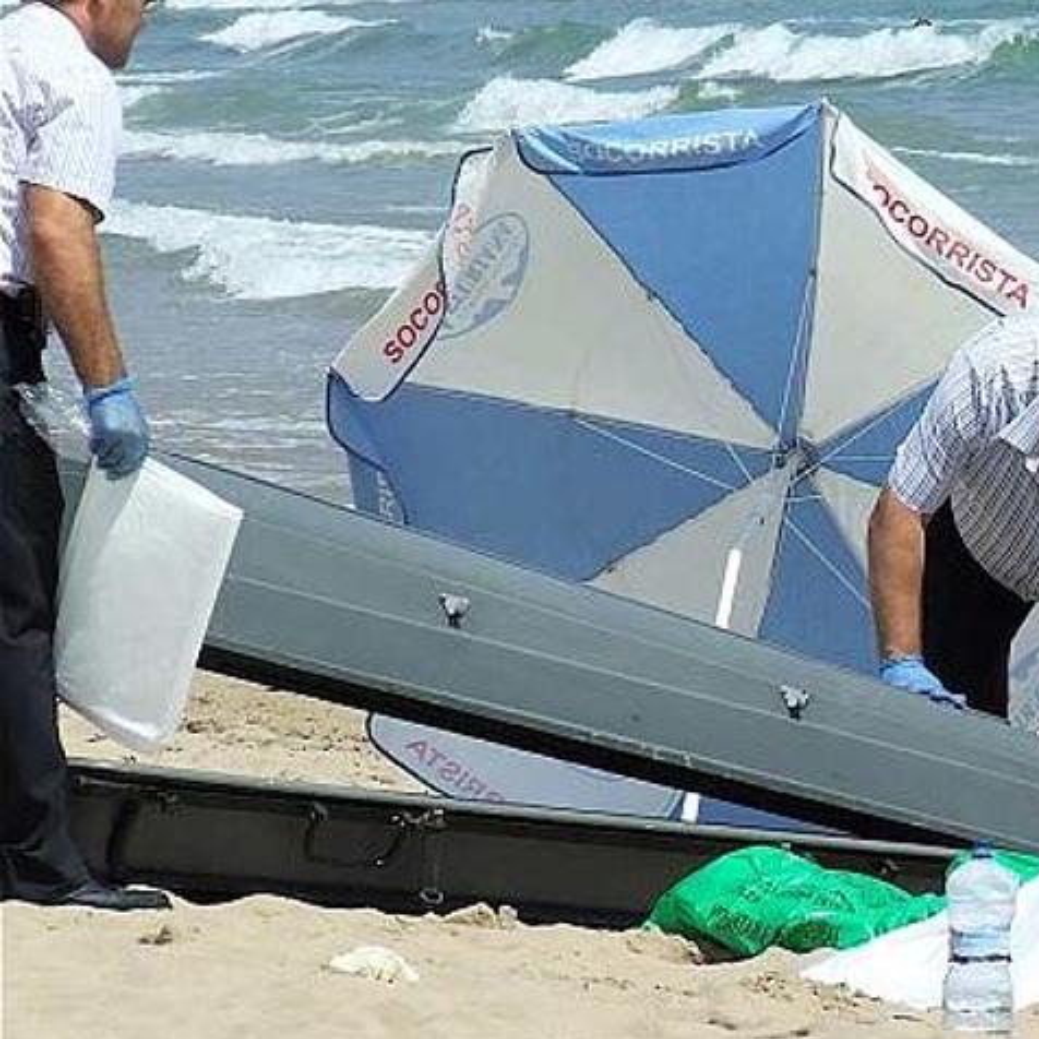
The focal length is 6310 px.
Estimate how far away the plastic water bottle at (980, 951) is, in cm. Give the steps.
Endpoints: (984, 846), (977, 1033)
Physical size ≈ 30.8 cm
Size in pixels = √((984 − 977)² + (1033 − 846)²) = 187 px
Depth = focal length × physical size / size in pixels = 6310 × 30.8 / 187 = 1039.3 cm
